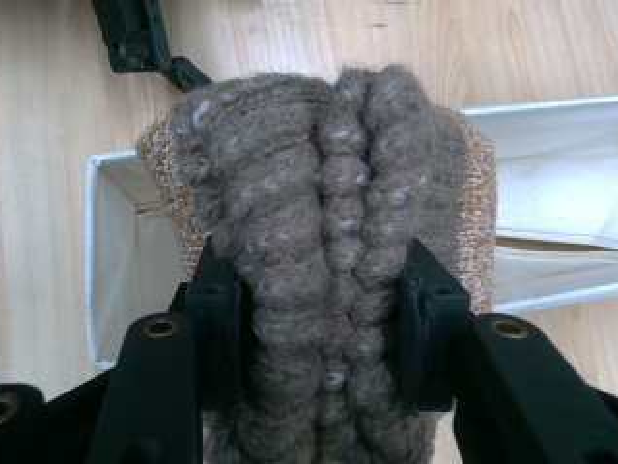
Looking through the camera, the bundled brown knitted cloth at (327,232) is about 7.9 cm away.
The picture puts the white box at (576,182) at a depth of 33.6 cm.
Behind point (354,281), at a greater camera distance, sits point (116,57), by 16.0 cm.
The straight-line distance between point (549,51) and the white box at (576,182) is 11.7 cm.
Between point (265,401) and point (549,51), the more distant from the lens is point (549,51).
